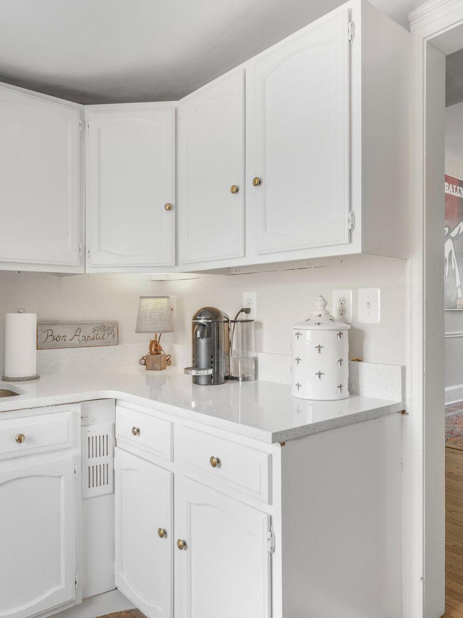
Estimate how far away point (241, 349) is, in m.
2.044
